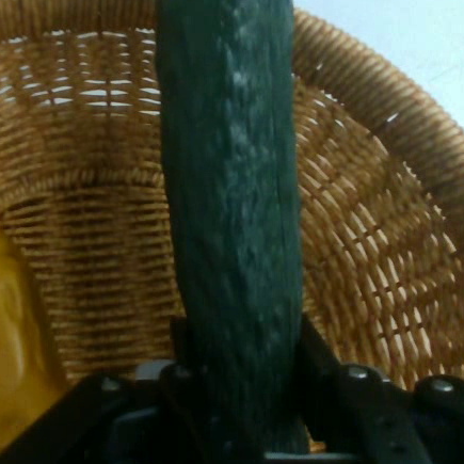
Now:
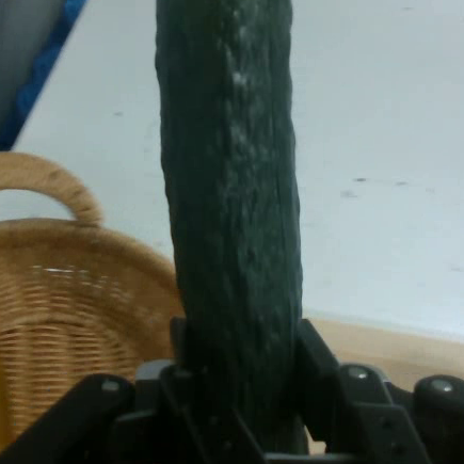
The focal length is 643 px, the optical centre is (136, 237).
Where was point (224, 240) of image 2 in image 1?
moved
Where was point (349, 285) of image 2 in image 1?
out of view
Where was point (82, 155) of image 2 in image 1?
out of view
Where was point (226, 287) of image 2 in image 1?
moved
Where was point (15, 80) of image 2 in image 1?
out of view
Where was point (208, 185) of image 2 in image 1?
moved
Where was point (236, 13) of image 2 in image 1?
moved
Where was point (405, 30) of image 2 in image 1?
out of view
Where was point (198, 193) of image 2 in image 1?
moved
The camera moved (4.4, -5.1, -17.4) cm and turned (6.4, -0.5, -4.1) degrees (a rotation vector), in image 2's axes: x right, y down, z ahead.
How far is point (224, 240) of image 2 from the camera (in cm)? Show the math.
Same point in image 1: it moved, so can't triangulate
Depth ≈ 14.4 cm
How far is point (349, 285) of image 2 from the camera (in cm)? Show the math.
Same point in image 1: out of view, so can't triangulate
Depth ≈ 47.1 cm
